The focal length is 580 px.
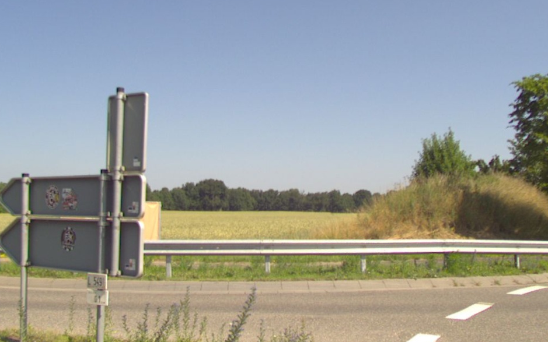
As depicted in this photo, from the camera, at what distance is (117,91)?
184 inches

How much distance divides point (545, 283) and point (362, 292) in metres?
4.48

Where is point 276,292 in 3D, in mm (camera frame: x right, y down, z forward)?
(48, 2195, 10682)

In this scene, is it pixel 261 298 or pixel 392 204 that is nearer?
pixel 261 298

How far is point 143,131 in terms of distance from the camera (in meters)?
4.62

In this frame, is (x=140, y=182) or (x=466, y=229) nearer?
(x=140, y=182)

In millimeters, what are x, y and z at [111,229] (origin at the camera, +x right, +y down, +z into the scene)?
(-1343, 469, 4725)

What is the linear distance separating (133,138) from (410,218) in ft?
70.6

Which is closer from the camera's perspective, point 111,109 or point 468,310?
point 111,109

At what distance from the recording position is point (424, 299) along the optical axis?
968 centimetres

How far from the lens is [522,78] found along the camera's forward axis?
86.5ft

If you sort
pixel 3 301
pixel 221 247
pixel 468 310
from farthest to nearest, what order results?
pixel 221 247 → pixel 3 301 → pixel 468 310

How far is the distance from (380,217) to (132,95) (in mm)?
21731

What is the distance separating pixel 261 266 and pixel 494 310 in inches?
245

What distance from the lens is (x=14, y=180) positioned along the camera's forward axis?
17.8 ft

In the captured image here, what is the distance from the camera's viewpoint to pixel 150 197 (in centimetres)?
472

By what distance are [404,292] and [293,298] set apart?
2.23m

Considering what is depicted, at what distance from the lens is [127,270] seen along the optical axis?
4.62 meters

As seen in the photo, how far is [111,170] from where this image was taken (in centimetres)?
478

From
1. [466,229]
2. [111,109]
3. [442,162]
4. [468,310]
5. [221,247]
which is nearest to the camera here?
[111,109]

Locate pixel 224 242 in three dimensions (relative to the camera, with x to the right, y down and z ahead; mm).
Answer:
(-969, 1378, 11342)

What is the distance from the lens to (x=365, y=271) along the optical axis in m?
12.8

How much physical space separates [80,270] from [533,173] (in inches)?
2261
